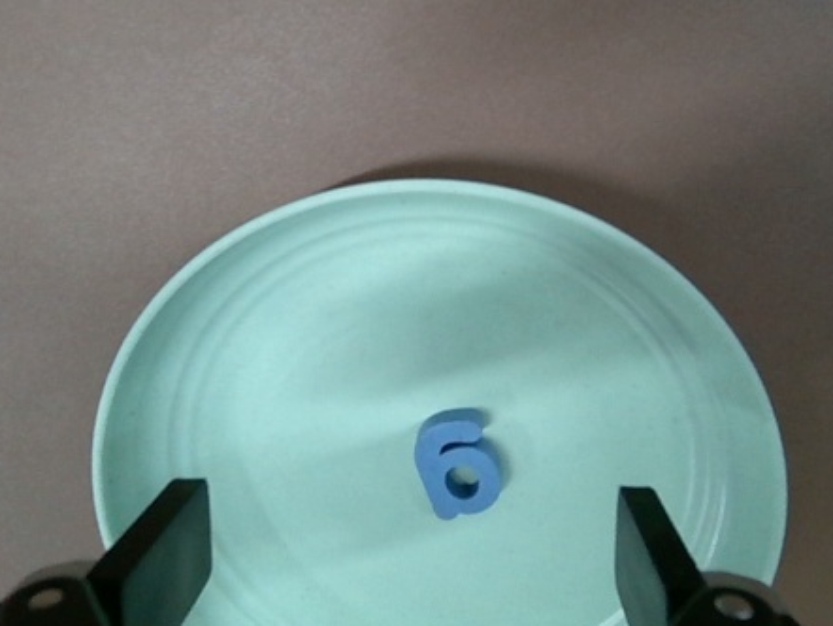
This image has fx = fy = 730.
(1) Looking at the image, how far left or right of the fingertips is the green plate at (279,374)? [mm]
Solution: It's 45 millimetres to the left.
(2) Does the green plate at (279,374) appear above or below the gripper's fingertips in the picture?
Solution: In the picture, the green plate at (279,374) is above the gripper's fingertips.
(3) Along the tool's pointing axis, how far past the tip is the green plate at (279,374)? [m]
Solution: 0.063 metres ahead.
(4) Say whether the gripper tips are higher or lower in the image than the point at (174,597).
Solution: In the image, the gripper tips appear higher than the point at (174,597).
